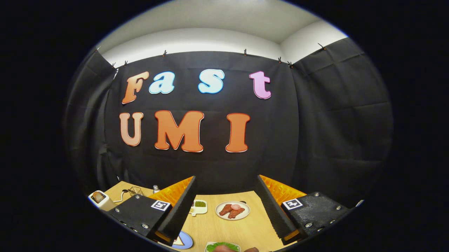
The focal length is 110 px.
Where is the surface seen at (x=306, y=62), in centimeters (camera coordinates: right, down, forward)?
(64.6, -64.2, 61.1)

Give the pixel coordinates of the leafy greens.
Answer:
[221,246]

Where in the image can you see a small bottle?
(156, 189)

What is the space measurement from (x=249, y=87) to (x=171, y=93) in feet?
1.793

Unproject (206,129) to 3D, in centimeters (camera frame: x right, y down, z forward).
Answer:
(-13.4, -0.9, 71.0)

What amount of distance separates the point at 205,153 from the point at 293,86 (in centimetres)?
94.6

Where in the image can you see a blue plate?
(185,242)

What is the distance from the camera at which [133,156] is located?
0.651 metres

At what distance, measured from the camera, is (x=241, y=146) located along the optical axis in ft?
2.431

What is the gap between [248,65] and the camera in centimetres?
76.1

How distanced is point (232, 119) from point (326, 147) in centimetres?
69.7

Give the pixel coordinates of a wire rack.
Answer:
[135, 190]

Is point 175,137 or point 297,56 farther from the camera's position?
point 297,56

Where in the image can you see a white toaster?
(100,200)

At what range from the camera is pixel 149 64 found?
2.162 feet

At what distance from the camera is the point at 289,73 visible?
80.9cm

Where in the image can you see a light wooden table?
[241, 229]

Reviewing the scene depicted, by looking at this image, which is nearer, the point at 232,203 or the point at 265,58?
the point at 232,203

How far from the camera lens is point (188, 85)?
0.698 meters

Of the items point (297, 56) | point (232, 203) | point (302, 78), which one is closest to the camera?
point (232, 203)

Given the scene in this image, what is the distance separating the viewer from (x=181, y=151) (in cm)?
69.2

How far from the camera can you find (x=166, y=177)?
0.687 m

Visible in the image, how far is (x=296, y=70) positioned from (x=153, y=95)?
1208mm
